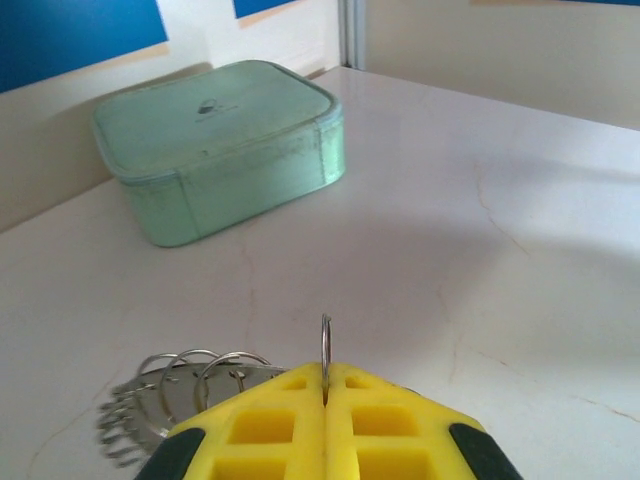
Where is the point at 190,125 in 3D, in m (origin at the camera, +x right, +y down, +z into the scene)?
(-0.142, -0.124, 0.426)

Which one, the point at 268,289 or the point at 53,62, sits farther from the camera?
the point at 53,62

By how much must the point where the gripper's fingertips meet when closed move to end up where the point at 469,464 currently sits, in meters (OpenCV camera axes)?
(0.020, -0.003, -0.038)

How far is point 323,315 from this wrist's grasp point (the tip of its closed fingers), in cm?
24.3

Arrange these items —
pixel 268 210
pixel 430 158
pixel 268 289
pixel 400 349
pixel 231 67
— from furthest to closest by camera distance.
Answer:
1. pixel 231 67
2. pixel 430 158
3. pixel 268 210
4. pixel 268 289
5. pixel 400 349

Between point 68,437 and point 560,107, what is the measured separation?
766 mm

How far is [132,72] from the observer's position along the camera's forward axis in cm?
53.1

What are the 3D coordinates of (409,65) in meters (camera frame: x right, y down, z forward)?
(0.177, -0.347, 0.780)

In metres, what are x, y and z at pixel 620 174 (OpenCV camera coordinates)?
(0.348, -0.075, 0.451)

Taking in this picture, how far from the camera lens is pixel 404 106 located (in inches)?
24.71

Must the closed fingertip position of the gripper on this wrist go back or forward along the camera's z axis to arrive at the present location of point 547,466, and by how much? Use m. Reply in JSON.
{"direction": "forward", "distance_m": 0.144}

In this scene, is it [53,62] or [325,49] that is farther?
[325,49]

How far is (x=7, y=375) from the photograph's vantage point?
0.313 metres

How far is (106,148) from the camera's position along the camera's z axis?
1.316 ft

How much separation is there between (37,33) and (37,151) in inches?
5.28

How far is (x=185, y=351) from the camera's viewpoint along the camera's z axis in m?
0.315

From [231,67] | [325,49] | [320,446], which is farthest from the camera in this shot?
[325,49]

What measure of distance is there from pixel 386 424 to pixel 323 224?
1.161ft

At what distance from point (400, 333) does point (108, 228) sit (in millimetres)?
345

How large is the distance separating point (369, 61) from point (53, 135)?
0.615 meters

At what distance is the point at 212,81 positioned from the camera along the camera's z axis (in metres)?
0.517

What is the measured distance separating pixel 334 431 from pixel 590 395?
28.4cm

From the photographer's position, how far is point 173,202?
1.240 feet

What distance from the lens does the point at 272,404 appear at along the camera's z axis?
0.073 m

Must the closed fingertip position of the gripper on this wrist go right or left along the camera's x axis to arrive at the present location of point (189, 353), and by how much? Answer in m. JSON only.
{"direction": "left", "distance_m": 0.104}

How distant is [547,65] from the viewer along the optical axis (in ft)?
2.038

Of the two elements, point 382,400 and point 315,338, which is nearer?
point 382,400
